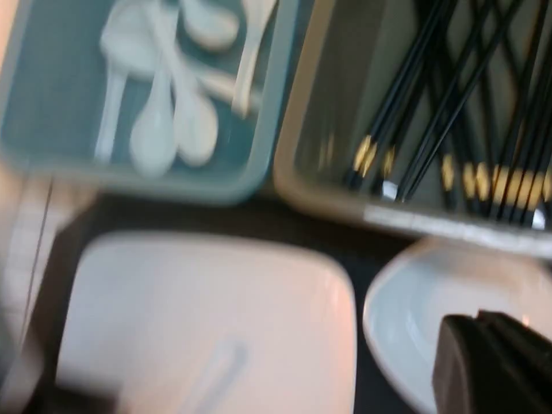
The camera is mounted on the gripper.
Estimate the true distance between pixel [379, 137] and pixel [102, 167].
0.210 m
How far from pixel [306, 275] is pixel [10, 295]?
0.273 m
Could you work out the distance between pixel [157, 255] and pixel [317, 129]?
0.170 m
Compute the depth of pixel [317, 129] in camera coordinates.
0.371 m
